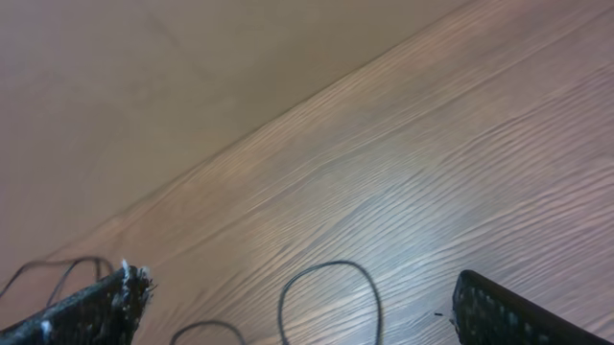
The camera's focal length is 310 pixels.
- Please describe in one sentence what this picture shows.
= The picture shows a brown wood-grain surface beside a plain beige panel, with loops of thin black cable along the lower edge and dark, speckled gripper fingers at the two lower corners.
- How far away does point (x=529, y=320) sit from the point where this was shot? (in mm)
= 65
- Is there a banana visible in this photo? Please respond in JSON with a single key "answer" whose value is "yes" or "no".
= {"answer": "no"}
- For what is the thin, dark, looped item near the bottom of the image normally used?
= Carrying electrical power or data.
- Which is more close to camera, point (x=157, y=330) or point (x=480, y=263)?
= point (x=480, y=263)
